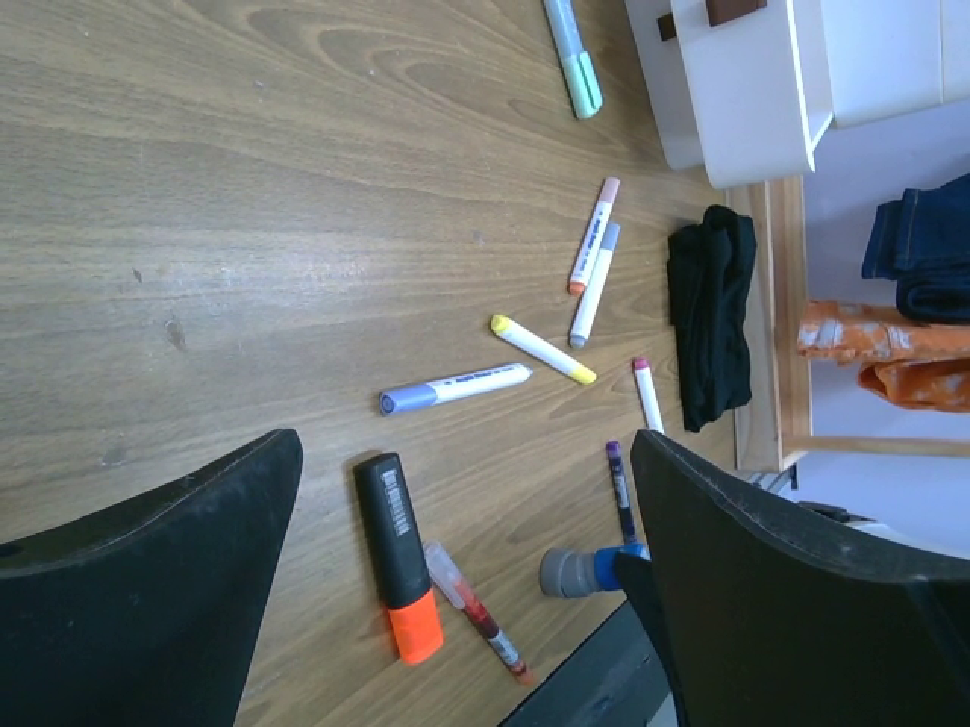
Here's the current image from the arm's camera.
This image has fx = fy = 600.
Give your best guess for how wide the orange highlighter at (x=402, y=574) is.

Around 2.5 centimetres across.

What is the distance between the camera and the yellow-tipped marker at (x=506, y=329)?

I'd estimate 37.2 centimetres.

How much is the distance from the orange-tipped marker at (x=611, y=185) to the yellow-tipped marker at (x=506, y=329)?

~19.9 centimetres

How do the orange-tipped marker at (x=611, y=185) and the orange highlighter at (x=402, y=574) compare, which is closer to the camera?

That would be the orange highlighter.

